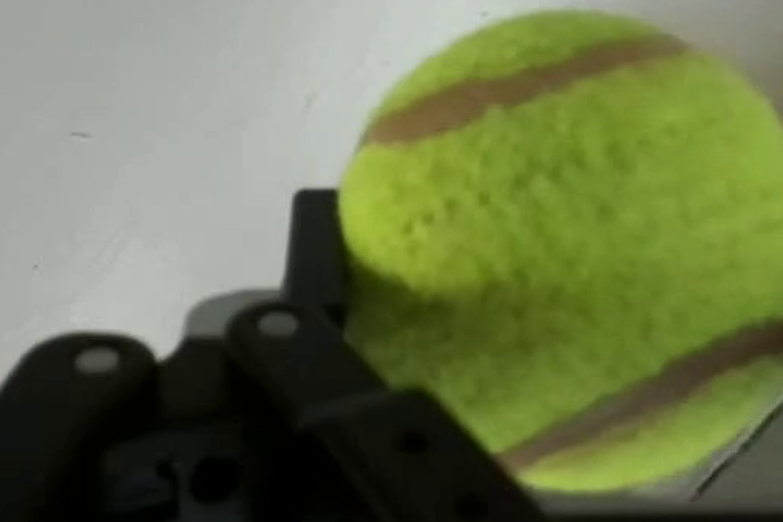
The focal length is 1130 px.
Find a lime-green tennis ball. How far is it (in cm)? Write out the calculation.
Position in the image: (587, 232)
Endpoints: (387, 94), (782, 391)
Apparent size = √((782 - 387)² + (391 - 94)²) = 494 px
True size ≈ 6.4 cm
Depth = focal length · true size / apparent size = 1130 · 6.4 / 494 = 14.6 cm
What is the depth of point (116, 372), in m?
0.112
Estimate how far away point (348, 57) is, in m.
0.335
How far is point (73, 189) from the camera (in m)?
0.344
